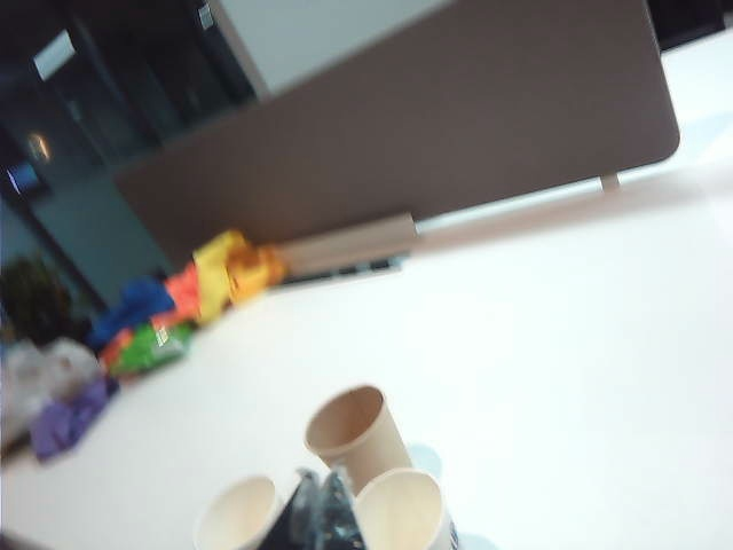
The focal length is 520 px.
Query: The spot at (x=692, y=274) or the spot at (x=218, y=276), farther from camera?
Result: That's the spot at (x=218, y=276).
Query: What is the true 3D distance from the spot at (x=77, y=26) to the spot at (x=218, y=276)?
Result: Best guess: 344.8cm.
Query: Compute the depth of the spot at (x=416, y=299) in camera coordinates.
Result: Depth: 75.2cm.
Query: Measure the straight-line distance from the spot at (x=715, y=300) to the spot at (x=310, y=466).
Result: That's roughly 42.2cm.
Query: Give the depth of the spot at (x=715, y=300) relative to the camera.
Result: It's roughly 48.3cm from the lens.
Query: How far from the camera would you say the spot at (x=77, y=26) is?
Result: It's 354.4cm away.
